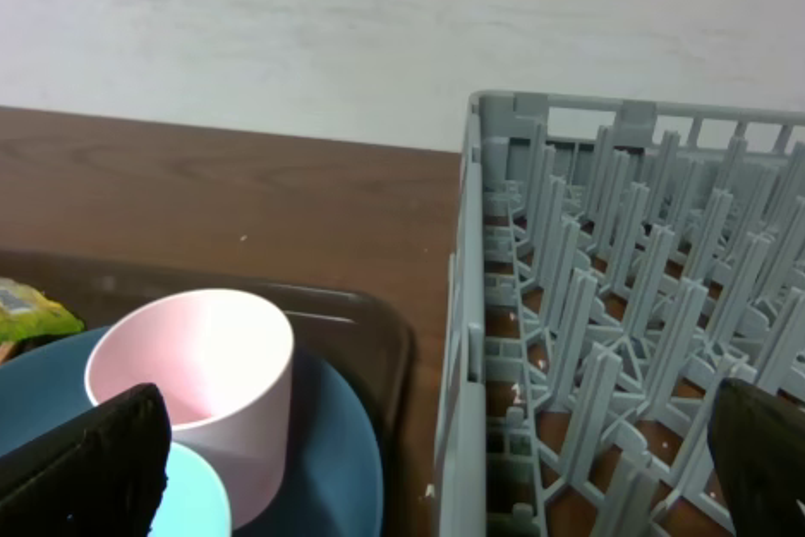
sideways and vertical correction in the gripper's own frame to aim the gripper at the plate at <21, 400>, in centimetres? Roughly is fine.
left 18 centimetres; down 10 centimetres
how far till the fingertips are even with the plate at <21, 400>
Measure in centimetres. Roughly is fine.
12 centimetres
